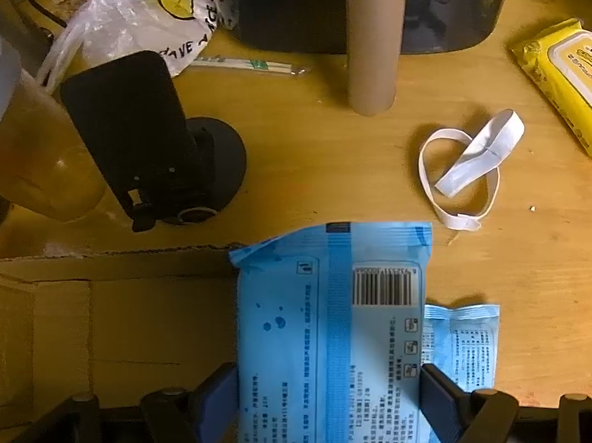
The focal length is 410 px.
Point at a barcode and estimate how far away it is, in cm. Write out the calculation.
Location: (377, 285)
Edge pixels: (353, 286), (416, 286)
Size in pixels = 416 − 353 = 63 px
True size ≈ 1.9 cm
Depth = focal length × true size / size in pixels = 410 × 1.9 / 63 = 12.4 cm
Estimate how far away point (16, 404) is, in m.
0.243
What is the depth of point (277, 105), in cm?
29.0
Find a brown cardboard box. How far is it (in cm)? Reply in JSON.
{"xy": [118, 327], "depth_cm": 26.6}
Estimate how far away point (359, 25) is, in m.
0.190
